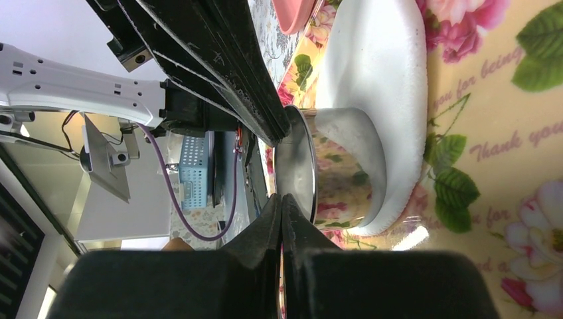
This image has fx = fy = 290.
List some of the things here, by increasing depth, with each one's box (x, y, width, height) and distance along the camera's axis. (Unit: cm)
1. white plate: [315, 0, 113, 235], 12.9 cm
2. light blue plastic basket: [179, 132, 31, 77], 86.5 cm

